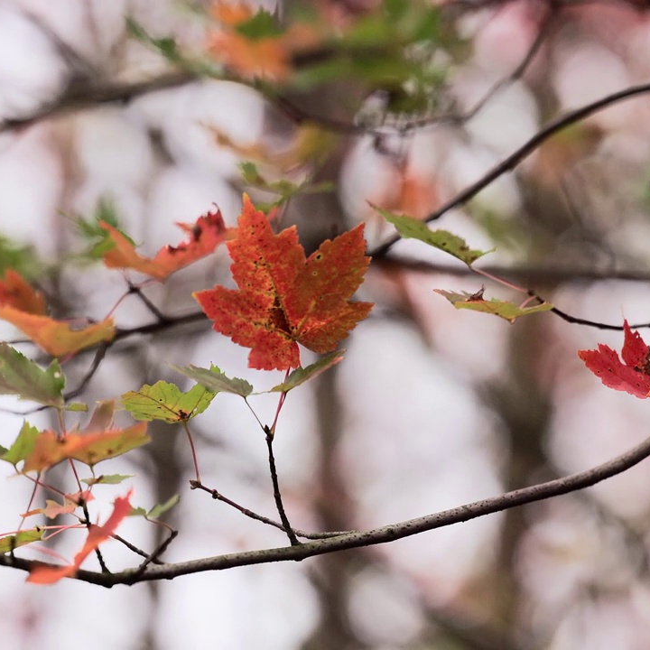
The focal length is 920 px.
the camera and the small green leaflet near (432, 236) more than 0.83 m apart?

No

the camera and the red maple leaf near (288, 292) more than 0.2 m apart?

Yes

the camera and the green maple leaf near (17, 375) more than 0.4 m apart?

No

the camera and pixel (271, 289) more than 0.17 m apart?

Yes

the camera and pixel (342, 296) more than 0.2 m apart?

Yes

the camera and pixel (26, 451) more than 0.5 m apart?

No

